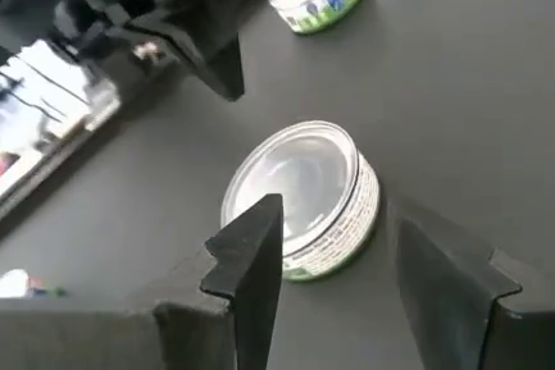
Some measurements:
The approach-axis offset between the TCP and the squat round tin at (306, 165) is 10.0 centimeters.
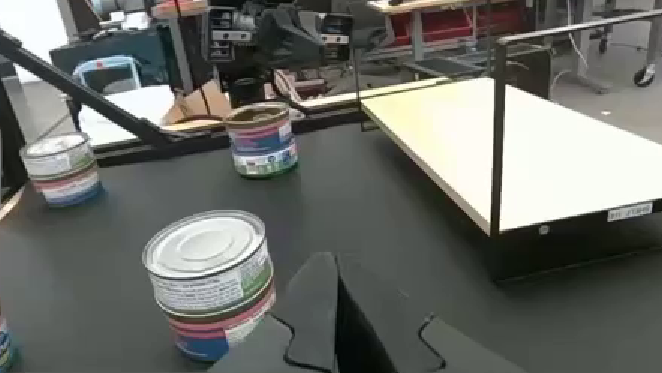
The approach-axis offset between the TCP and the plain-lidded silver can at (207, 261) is 18.1 centimeters.
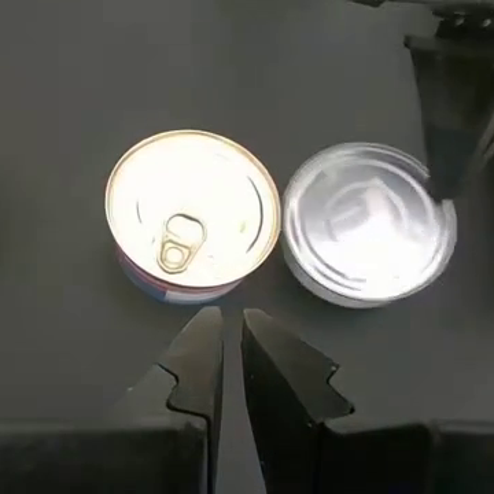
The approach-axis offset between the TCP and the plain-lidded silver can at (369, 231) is 12.4 centimeters.
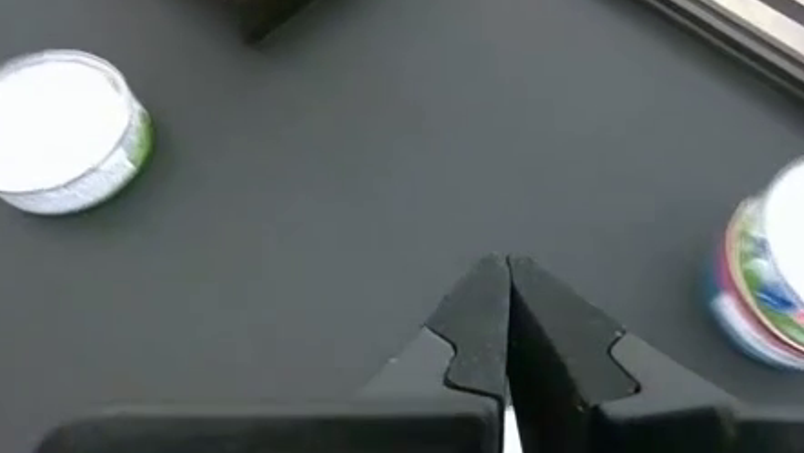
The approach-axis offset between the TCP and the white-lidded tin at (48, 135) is 18.8 centimeters.
